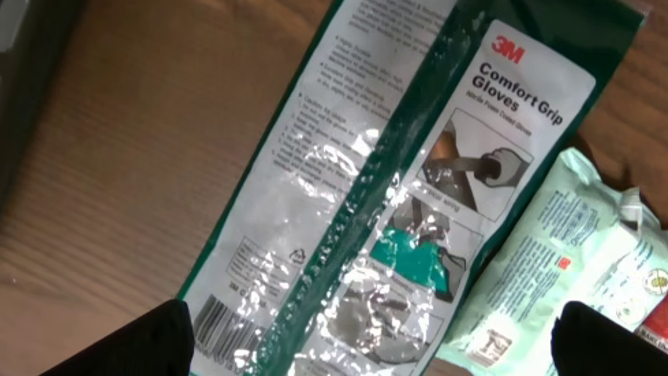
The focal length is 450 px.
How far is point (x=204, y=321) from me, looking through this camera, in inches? 9.7 inches
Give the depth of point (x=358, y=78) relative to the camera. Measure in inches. 8.5 inches
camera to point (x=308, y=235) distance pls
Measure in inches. 9.1 inches
